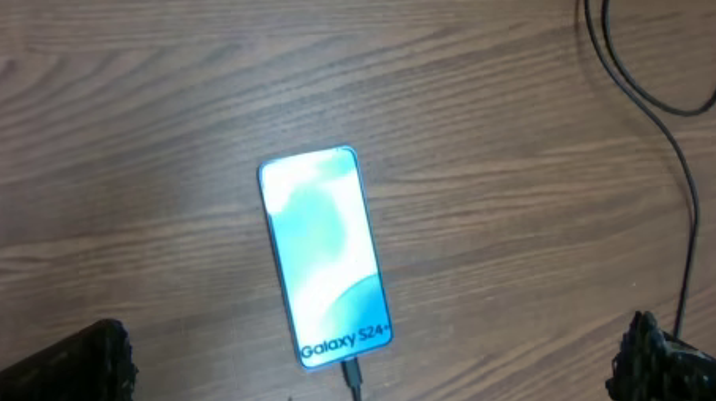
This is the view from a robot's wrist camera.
Looking down the gripper's axis, the fingertips are behind the phone seen at (x=310, y=182) by 27.4 cm.
Lining my fingers up with the phone seen at (x=310, y=182) takes a sideways move of 5.5 cm left.
